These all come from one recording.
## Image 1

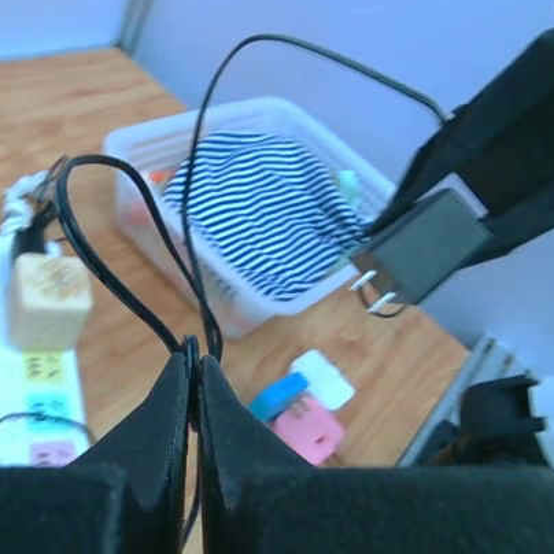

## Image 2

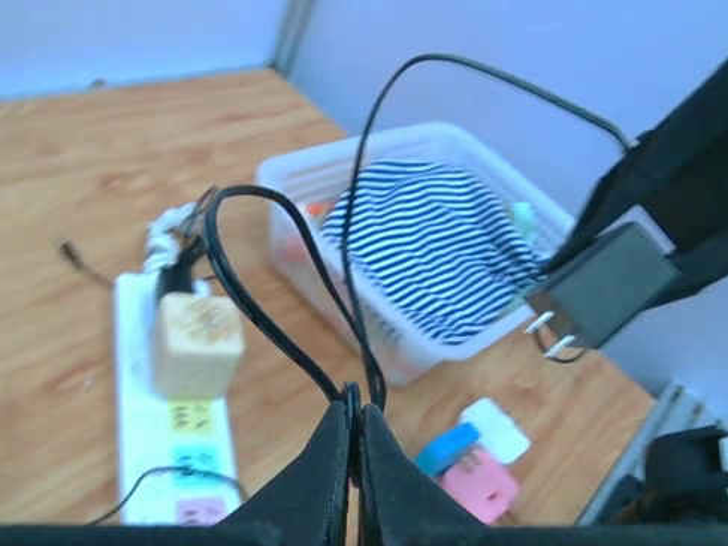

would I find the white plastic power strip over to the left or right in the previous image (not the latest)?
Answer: Left
